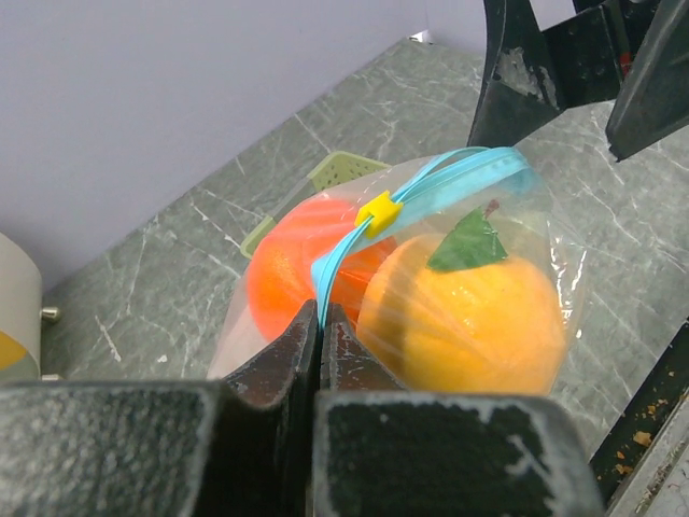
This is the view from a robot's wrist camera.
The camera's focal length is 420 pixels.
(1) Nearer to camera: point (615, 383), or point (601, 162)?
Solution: point (615, 383)
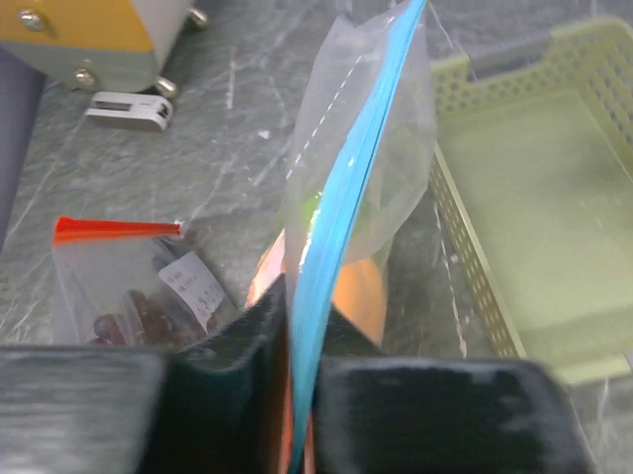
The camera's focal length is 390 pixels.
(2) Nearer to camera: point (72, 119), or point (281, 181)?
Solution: point (281, 181)
